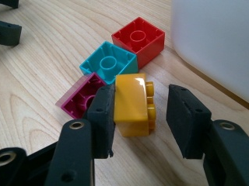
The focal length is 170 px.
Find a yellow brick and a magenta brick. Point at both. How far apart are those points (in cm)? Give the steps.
Yellow brick: pixel (134, 102), depth ≈ 8.4 cm
Magenta brick: pixel (80, 98), depth ≈ 11.4 cm
Gap across the image ≈ 3.6 cm
Depth gap = 11.4 - 8.4 = 3.0 cm
Distance = sqrt(gap across the image^2 + depth gap^2) = sqrt(3.6^2 + 3.0^2) = 4.7 cm
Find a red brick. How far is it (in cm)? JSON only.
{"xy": [138, 39], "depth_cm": 14.3}
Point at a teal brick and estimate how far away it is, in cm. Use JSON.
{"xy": [109, 63], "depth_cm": 13.2}
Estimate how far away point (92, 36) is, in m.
0.178
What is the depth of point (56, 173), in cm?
4.8
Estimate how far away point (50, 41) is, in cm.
18.3
